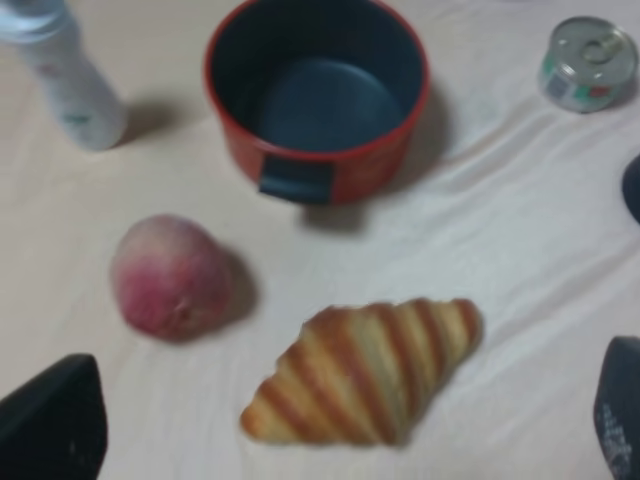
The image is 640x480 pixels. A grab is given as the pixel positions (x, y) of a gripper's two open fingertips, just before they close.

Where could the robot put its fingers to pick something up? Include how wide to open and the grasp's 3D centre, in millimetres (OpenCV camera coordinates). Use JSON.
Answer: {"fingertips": [[96, 309], [236, 242]], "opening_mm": 89, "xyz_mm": [-89, 22, 361]}

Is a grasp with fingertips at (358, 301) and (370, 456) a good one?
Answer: Yes

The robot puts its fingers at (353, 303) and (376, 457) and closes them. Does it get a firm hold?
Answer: Yes

